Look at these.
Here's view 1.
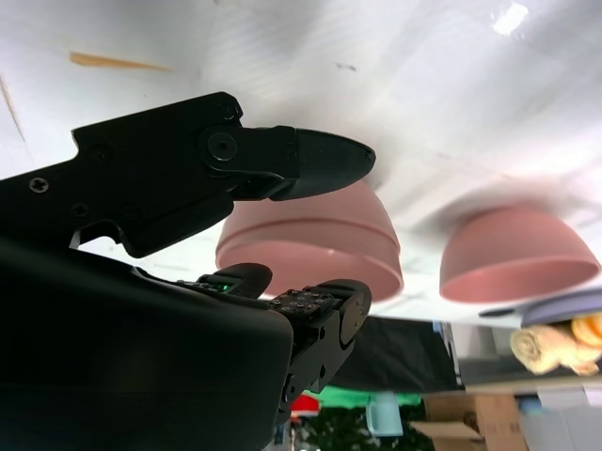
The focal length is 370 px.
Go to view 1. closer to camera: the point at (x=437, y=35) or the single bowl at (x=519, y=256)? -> the point at (x=437, y=35)
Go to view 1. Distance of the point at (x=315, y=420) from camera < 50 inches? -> no
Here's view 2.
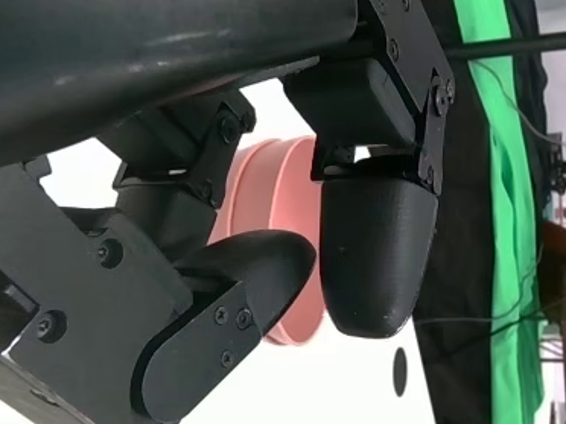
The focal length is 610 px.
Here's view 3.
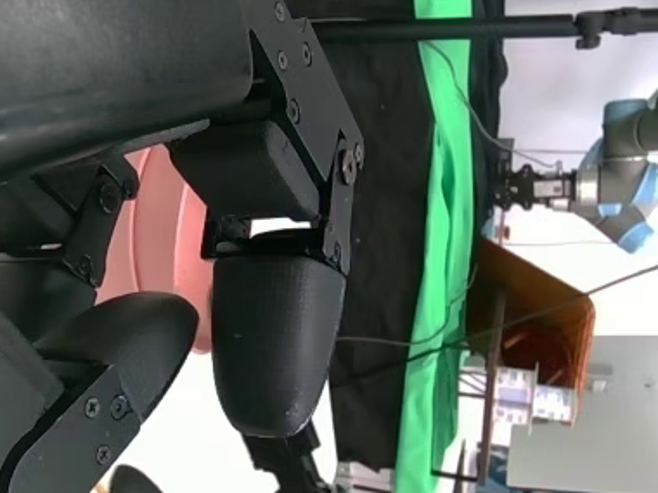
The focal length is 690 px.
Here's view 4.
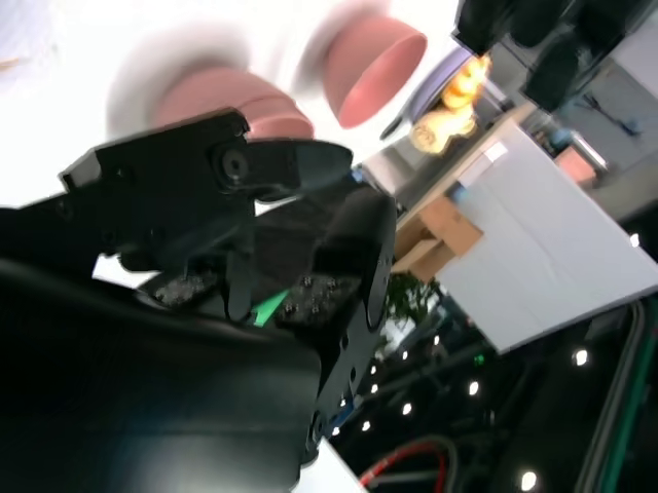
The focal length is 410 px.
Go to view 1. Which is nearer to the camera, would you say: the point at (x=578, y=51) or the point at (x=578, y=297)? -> the point at (x=578, y=51)
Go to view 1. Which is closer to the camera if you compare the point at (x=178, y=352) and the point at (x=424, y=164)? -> the point at (x=178, y=352)
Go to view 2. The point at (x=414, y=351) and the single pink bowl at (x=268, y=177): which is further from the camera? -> the point at (x=414, y=351)
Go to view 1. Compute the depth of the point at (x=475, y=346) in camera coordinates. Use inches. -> about 58.8 inches
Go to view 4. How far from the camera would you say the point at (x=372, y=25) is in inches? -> about 15.1 inches
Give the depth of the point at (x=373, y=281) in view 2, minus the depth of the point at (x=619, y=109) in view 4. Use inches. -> -94.0 inches
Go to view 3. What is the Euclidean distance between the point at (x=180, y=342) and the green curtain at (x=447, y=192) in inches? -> about 34.4 inches
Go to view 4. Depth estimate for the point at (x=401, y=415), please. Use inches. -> about 182.2 inches
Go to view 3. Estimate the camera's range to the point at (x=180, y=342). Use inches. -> about 5.0 inches
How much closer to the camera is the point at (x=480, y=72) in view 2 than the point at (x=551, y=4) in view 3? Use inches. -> 31.8 inches
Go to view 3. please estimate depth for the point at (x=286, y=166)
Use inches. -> about 4.9 inches
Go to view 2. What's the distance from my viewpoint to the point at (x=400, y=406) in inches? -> about 28.7 inches
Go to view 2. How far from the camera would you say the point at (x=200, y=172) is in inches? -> about 5.5 inches
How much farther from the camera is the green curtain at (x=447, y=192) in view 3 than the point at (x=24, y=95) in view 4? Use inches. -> 29.6 inches
